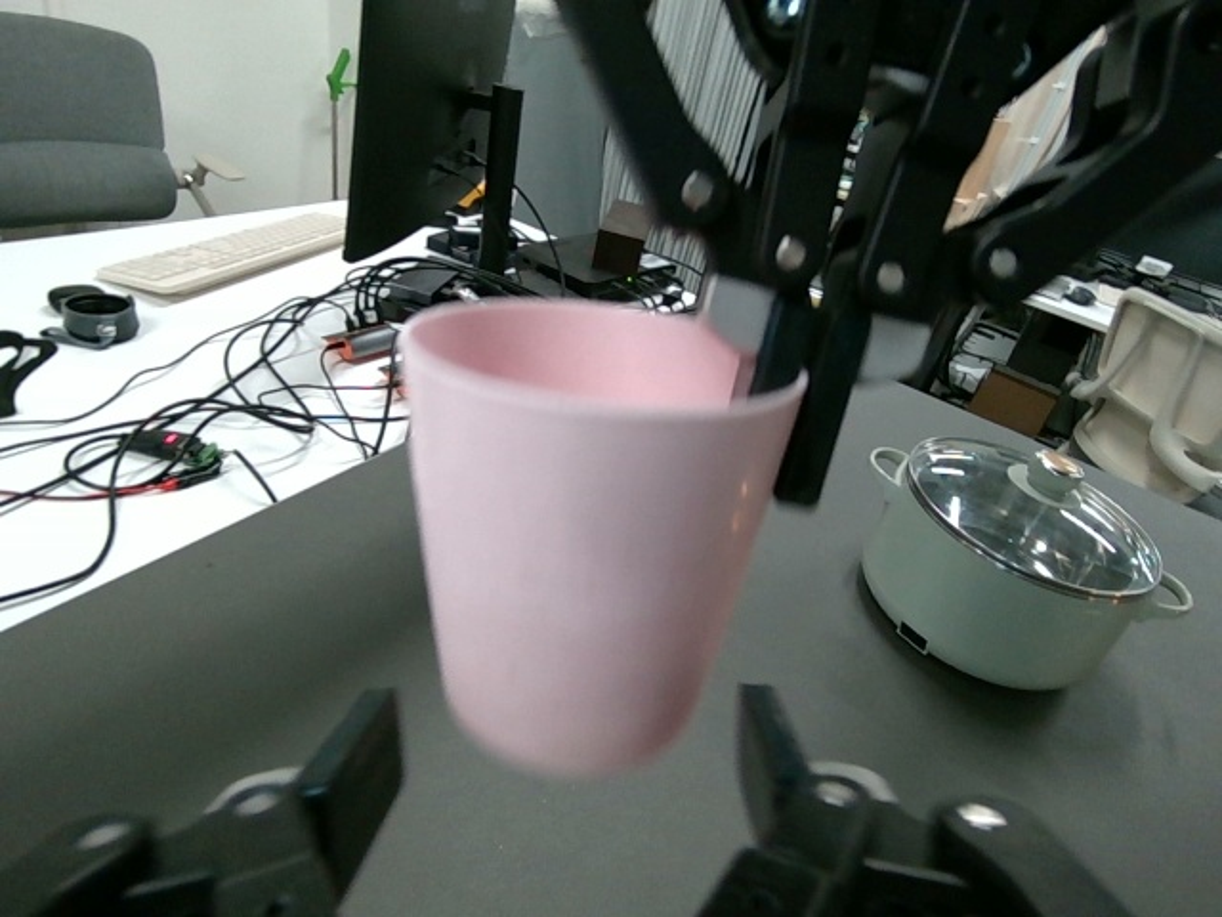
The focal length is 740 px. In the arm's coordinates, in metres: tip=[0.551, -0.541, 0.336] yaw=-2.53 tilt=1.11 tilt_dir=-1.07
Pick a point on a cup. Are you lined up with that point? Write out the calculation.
Cup: at (583, 554)
Going straight down, the gripper lands at: (571, 746)
Offset right in the picture ~ -0.006 m
Offset up in the picture ~ 0.000 m
Picture right, in the arm's axes = (cos(yaw), sin(yaw)) = (cos(-2.53), sin(-2.53)) = (-0.819, -0.574)
Picture up, in the arm's axes = (-sin(yaw), cos(yaw)) = (0.574, -0.819)
Move = offset right * picture right + offset up * picture up = -0.006 * (-0.819, -0.574) + 0.000 * (0.574, -0.819) = (0.005, 0.003) m
New position = tip + move = (0.551, -0.541) + (0.005, 0.003) = (0.556, -0.538) m
Distance to move = sqrt(0.005**2 + 0.003**2) = 0.006 m
Lined up (within 0.02 m)? 0.006 < 0.02, so yes
